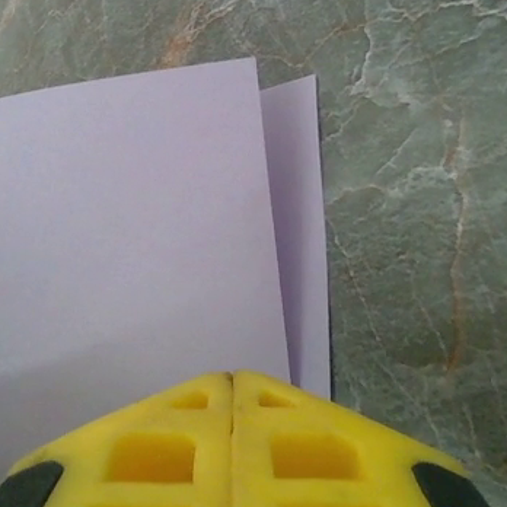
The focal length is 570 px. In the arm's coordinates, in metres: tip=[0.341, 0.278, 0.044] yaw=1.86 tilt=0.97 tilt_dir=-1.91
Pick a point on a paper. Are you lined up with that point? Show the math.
Paper: pixel (290, 104)
Spot straight below the gripper: (340, 372)
Offset right in the image: about -0.011 m
Offset up in the image: about 0.054 m
Image right, in the arm's axes = (cos(yaw), sin(yaw)) = (cos(1.86), sin(1.86)) = (-0.285, 0.958)
Image up, in the arm's axes = (-sin(yaw), cos(yaw)) = (-0.958, -0.285)
Move = offset right * image right + offset up * image up = -0.011 * (-0.285, 0.958) + 0.054 * (-0.958, -0.285) = (-0.049, -0.026) m
New position = tip + move = (0.341, 0.278) + (-0.049, -0.026) = (0.292, 0.252) m
Length of the move = sqrt((-0.049)^2 + (-0.026)^2) = 0.055 m
Lined up (within 0.02 m)? 0.055 >= 0.02, so no
